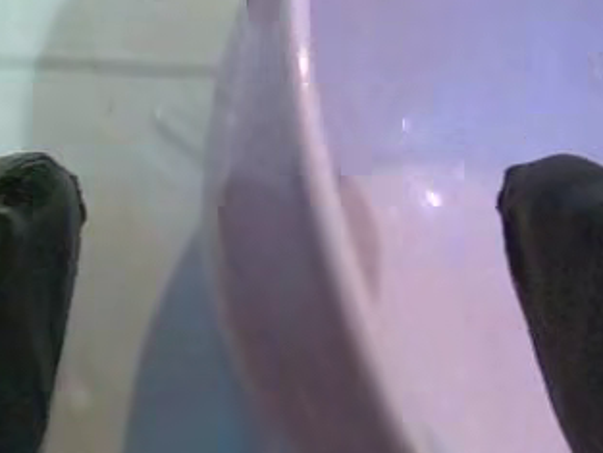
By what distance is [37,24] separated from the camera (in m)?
0.134

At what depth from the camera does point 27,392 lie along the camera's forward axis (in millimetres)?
78

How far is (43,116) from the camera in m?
0.128

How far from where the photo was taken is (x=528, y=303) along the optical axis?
0.096 meters

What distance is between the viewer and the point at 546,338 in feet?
0.296

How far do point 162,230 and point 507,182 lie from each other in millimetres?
58

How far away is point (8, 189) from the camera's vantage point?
0.083 m

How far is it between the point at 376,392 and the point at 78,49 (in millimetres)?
95

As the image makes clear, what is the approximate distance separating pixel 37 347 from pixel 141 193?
5.5 centimetres

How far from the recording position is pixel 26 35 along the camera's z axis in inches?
5.20

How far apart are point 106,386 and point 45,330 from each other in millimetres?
36

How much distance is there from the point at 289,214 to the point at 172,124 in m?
0.073

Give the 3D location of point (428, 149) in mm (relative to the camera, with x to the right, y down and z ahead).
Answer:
(26, -16, 164)

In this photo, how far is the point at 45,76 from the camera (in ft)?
0.430

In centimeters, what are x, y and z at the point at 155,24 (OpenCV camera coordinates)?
(-2.8, -3.9, 14.8)

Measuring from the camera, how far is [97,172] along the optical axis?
13.0 centimetres

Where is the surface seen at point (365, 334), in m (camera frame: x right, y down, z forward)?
(0.005, 0.009, 0.068)
